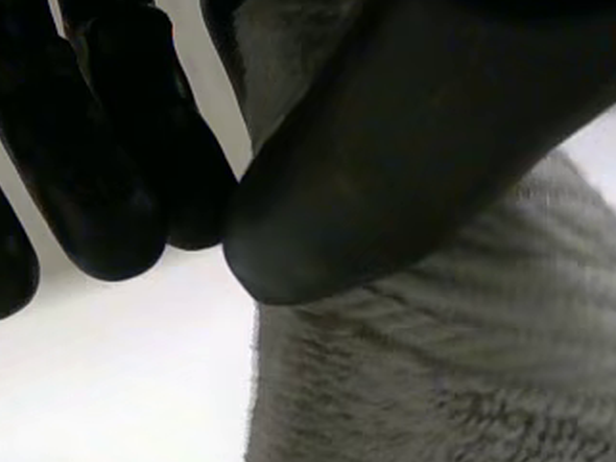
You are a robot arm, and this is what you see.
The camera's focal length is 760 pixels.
Prompt: Can you tell me whether the point at column 96, row 307 or the point at column 213, row 359 is closer to the camera?
Response: the point at column 213, row 359

Prompt: Report the depth value at the point at column 116, row 441.
Response: about 16.0 in

Prompt: Would the point at column 125, row 311 be farther from the viewpoint than the point at column 14, row 451?
Response: yes

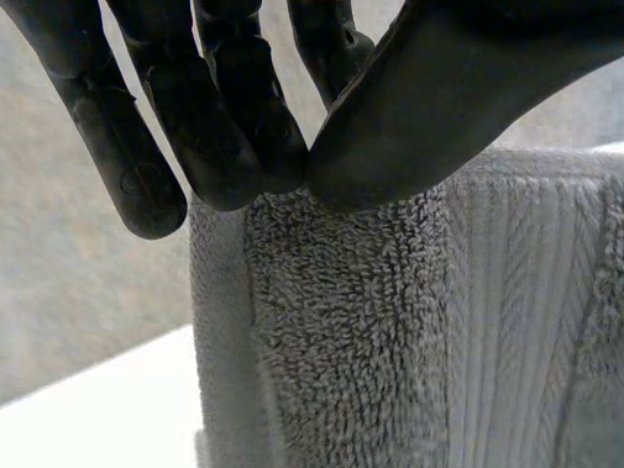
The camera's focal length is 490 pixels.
Prompt: Report the depth value at the point at column 586, row 141.
Response: about 38.4 in

Prompt: Would the point at column 5, row 427 be farther from the viewpoint than the point at column 83, row 250?
Response: no

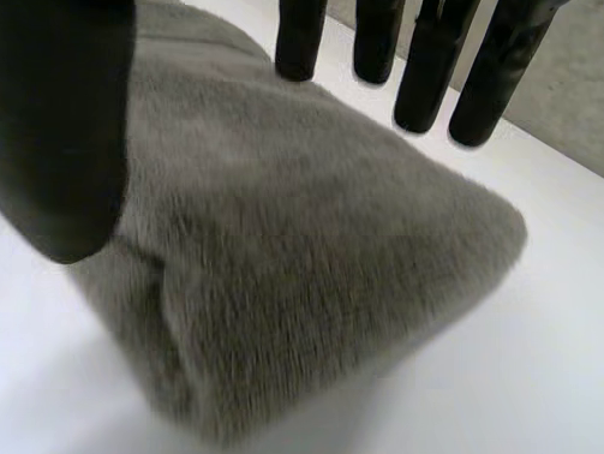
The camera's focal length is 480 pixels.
Prompt: Report the depth value at the point at column 567, row 85.
Response: about 21.0 in

Prompt: Would the point at column 545, row 65 be farther from the viewpoint than the point at column 336, row 21?
Response: no

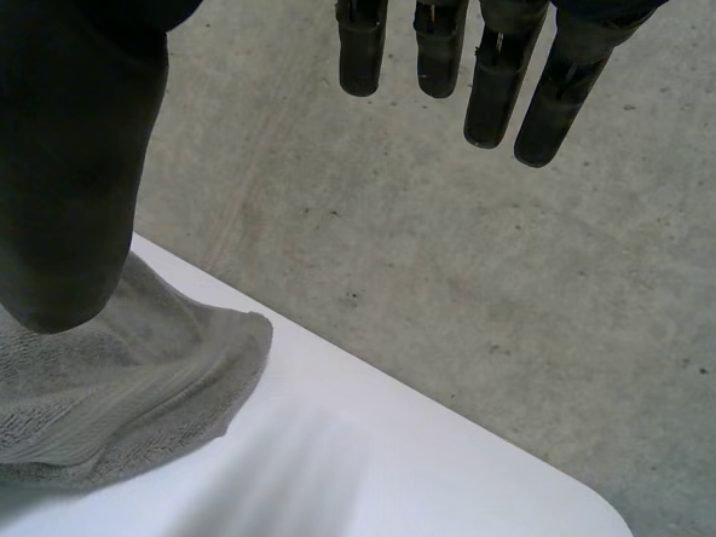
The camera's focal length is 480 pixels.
Prompt: Report the depth value at the point at column 165, row 249.
Response: about 27.8 in

Prompt: Would the point at column 195, row 512 be farther from the viewpoint than the point at column 286, row 206?
Response: no

